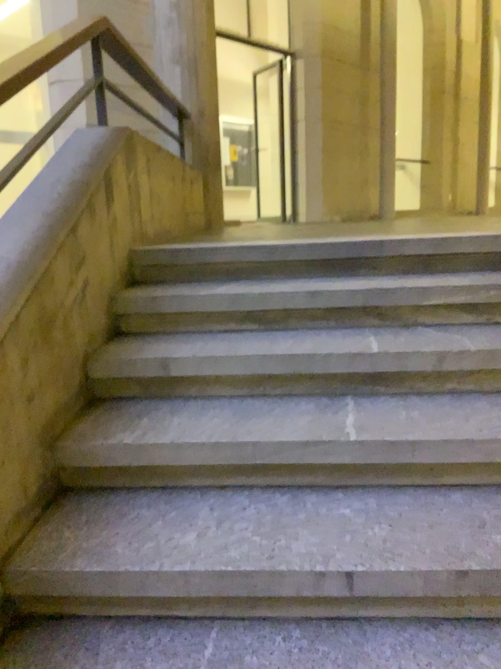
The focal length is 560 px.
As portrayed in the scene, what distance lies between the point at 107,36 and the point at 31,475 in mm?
1888

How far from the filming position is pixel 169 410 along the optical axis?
1715 millimetres

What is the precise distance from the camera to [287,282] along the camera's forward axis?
86.7 inches

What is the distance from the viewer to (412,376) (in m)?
1.82

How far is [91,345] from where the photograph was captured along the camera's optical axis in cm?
188

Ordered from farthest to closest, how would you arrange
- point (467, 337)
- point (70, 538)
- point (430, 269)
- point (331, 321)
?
1. point (430, 269)
2. point (331, 321)
3. point (467, 337)
4. point (70, 538)

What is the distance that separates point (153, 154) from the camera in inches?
113

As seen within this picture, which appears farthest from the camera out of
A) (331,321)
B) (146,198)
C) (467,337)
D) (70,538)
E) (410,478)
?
(146,198)

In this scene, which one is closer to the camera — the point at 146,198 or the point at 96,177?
the point at 96,177

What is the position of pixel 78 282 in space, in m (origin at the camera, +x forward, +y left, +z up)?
(1.78, 0.54, 0.14)

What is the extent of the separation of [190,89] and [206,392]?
3651 mm

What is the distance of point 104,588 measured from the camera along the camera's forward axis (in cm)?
124

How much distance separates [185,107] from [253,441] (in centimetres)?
386

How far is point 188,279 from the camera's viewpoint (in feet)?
7.43

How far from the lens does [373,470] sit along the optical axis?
1528 mm

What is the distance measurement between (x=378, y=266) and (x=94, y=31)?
1442 mm

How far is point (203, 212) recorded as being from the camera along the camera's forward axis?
4520mm

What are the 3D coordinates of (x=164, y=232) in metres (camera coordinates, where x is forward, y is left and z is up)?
(3.08, 0.47, 0.52)

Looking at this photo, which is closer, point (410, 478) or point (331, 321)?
point (410, 478)

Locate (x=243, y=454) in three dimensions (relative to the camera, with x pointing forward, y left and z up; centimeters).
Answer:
(149, 2, -34)

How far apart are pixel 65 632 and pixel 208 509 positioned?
0.41m

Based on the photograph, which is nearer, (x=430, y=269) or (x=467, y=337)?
(x=467, y=337)

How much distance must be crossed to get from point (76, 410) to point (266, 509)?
2.21 feet
